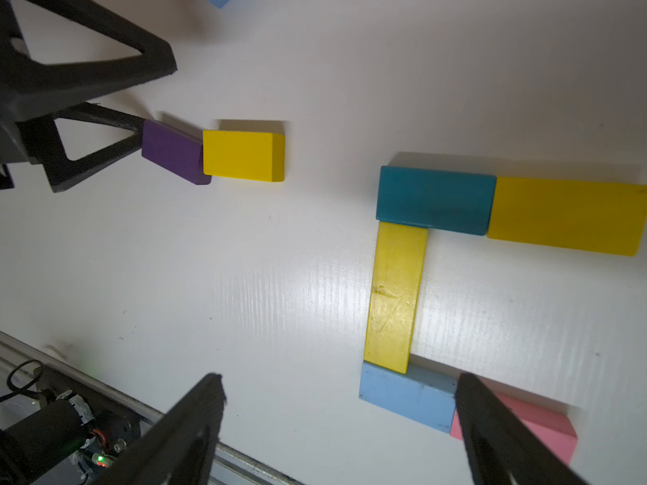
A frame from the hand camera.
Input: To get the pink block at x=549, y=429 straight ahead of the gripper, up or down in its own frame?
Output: In the gripper's frame, pointing straight at the pink block at x=549, y=429 requires the gripper to move down.
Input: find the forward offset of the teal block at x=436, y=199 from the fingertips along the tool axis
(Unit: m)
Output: Something like 0.079 meters.
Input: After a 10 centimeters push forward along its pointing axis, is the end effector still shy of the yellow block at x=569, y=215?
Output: No.
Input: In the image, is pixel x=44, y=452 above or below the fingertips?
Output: Pixel x=44, y=452 appears below the fingertips in the image.
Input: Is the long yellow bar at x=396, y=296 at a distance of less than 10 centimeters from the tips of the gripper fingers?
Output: Yes.
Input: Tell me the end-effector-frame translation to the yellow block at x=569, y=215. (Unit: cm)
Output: Shift 11.0 centimeters to the right, 4.0 centimeters up and 5.9 centimeters forward.
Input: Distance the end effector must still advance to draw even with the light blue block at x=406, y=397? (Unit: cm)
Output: Roughly 5.2 centimeters.
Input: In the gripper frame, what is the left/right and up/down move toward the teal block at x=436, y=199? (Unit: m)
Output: The in-plane displacement from the gripper axis to the teal block at x=436, y=199 amounts to 0.054 meters to the right and 0.040 meters up.
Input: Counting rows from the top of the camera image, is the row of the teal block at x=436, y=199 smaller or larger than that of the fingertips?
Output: The row number is smaller for the teal block at x=436, y=199.
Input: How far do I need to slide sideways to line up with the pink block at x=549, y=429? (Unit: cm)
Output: Around 11.7 centimeters to the right.
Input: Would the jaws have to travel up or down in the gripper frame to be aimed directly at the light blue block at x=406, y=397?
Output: It's down.
